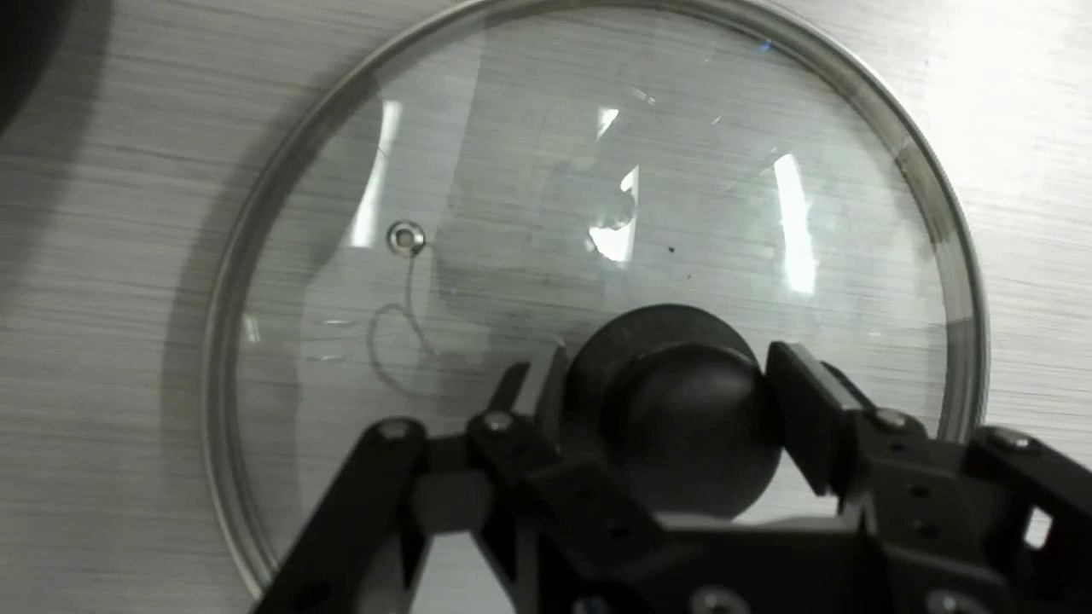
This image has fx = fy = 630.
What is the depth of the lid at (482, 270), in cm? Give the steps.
Real size ≈ 23.5 cm
Endpoints: (208, 329), (941, 172)
Size in the image = √((941 - 208)² + (329 - 172)²) = 750 px
Distance from the camera = focal length · real size / size in the image = 630 · 23.5 / 750 = 19.7 cm
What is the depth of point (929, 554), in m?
0.077
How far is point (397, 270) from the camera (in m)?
0.189
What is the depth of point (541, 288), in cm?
19.7
